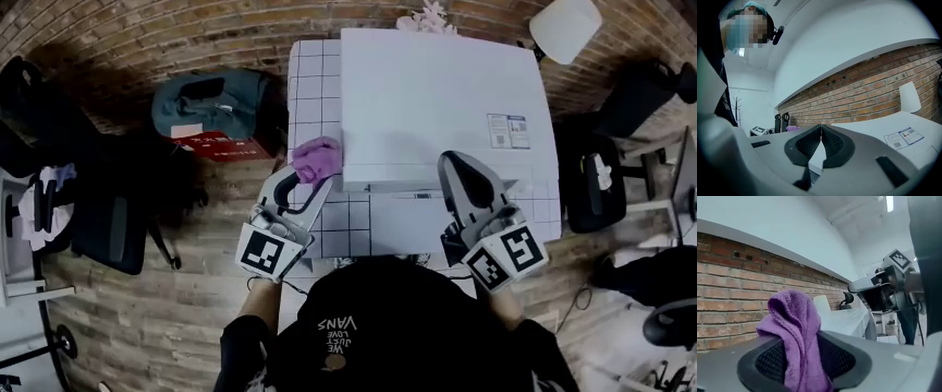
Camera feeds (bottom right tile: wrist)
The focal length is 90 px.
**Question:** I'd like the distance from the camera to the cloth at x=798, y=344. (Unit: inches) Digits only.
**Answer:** 4

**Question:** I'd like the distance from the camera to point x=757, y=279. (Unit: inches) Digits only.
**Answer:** 18

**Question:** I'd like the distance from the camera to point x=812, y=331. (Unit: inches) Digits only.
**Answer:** 4

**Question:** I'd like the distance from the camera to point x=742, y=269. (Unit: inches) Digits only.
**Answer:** 15

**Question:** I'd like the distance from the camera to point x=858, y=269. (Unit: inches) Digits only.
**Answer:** 120

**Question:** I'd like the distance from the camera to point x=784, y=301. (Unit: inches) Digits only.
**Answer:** 4

